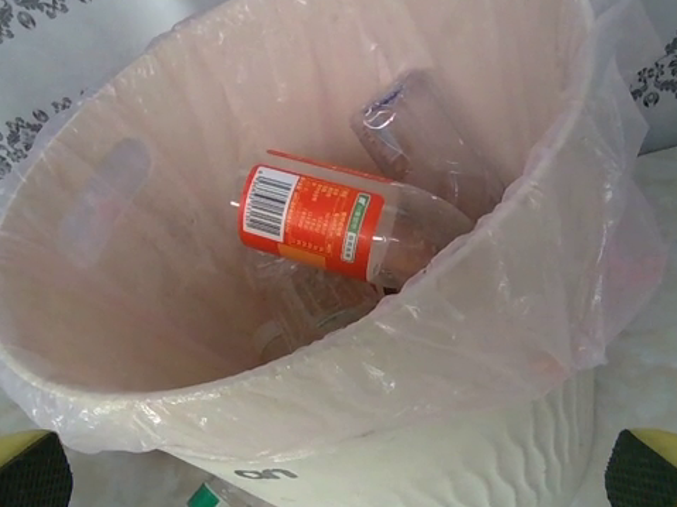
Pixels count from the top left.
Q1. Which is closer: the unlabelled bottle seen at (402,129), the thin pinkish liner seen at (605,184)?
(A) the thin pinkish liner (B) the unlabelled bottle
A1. (A) the thin pinkish liner

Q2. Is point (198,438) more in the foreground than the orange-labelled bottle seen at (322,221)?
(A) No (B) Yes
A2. (B) Yes

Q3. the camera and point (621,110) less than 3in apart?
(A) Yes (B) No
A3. (B) No

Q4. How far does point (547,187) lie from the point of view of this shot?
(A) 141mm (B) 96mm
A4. (A) 141mm

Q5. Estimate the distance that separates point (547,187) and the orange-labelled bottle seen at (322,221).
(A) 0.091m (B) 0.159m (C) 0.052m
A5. (B) 0.159m

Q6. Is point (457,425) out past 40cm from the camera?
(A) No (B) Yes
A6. (A) No

